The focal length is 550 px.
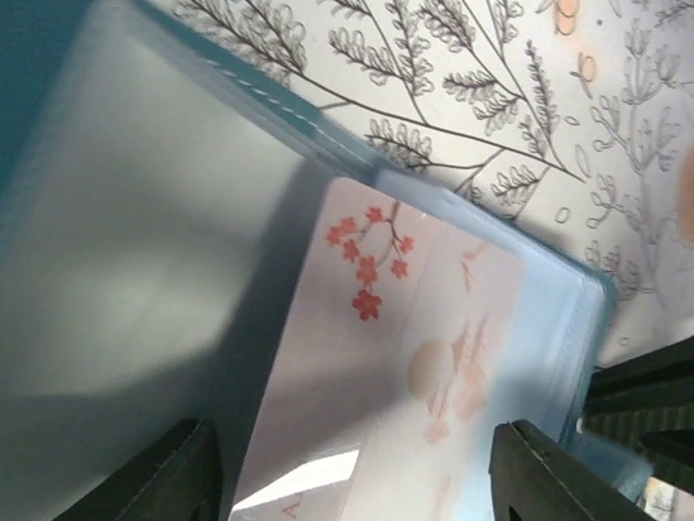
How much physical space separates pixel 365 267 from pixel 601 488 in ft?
0.158

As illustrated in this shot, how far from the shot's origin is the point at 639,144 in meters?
0.174

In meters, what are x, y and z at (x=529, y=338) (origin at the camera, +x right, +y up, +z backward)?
(0.042, -0.018, -0.126)

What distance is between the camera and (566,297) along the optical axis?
136mm

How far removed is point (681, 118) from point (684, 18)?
3.3 cm

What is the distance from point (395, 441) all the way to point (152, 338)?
0.050 meters

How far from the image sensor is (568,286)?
0.446 ft

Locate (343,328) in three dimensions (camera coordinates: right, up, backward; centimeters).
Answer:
(-0.1, -1.2, -9.5)

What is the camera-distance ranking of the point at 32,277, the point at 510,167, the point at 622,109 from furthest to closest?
the point at 622,109
the point at 510,167
the point at 32,277

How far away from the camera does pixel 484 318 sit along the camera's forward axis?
0.116 meters

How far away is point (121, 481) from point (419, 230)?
0.205 feet

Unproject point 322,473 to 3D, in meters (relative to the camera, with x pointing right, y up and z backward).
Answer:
(-0.004, -0.038, -0.097)

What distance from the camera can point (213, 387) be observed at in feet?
0.313

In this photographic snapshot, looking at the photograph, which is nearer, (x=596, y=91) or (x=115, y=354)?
(x=115, y=354)

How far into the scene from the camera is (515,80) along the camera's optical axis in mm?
136

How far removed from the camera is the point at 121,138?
83 millimetres

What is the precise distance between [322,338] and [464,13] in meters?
0.081

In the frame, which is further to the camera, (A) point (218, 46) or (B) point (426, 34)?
(B) point (426, 34)

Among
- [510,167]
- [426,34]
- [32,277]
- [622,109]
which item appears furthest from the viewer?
[622,109]

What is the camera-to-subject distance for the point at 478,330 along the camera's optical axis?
115 mm

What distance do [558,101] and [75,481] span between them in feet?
0.462

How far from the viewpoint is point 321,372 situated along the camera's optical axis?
0.094 metres

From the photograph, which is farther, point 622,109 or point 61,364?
point 622,109
